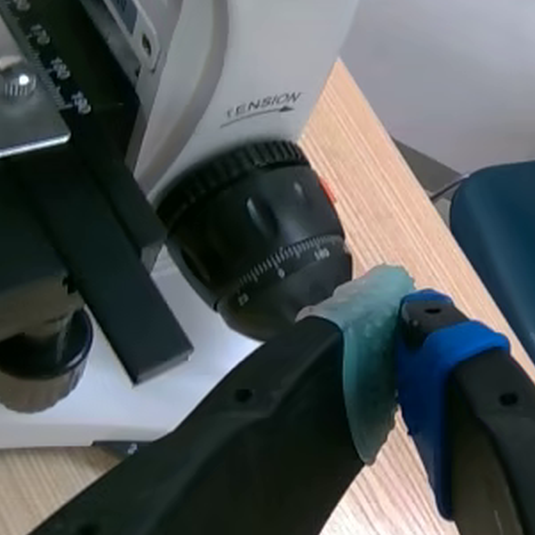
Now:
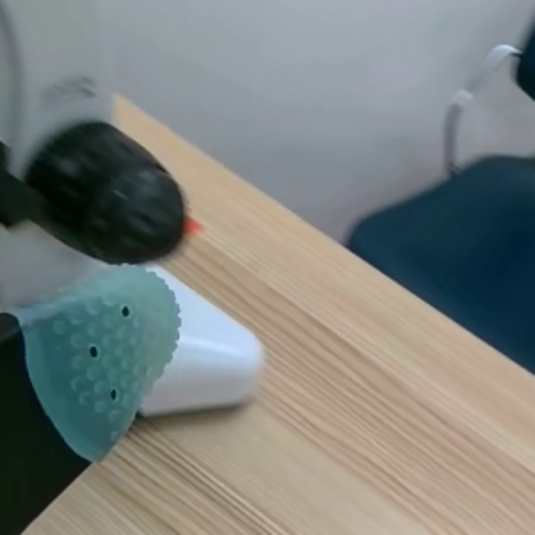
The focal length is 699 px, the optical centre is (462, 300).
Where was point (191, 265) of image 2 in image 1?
hidden
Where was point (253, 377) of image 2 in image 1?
hidden
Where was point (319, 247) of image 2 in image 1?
[451, 270]
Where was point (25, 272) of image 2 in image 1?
hidden
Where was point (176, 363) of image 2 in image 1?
hidden
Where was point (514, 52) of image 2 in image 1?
out of view
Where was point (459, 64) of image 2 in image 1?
out of view
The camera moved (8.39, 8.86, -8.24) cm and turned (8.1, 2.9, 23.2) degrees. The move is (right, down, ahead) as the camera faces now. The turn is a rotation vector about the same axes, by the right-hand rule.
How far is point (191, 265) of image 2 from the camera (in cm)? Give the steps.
Same point in image 1: hidden, so can't triangulate
Depth ≈ 46.5 cm
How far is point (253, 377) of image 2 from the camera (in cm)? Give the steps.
Same point in image 1: hidden, so can't triangulate
Depth ≈ 38.4 cm
